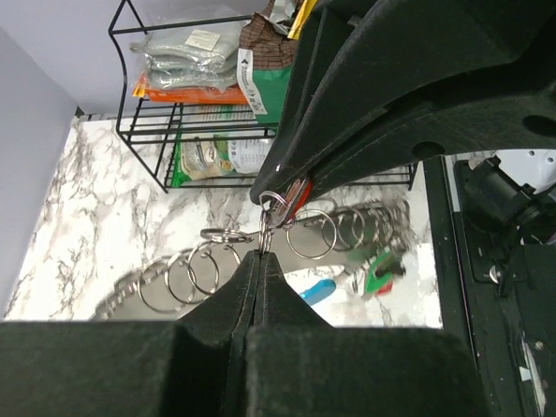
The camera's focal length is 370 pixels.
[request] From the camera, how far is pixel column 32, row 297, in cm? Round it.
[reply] 63 cm
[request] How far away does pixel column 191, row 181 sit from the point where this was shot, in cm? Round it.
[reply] 67 cm
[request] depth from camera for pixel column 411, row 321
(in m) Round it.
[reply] 0.51 m
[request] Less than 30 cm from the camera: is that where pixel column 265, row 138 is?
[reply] nope
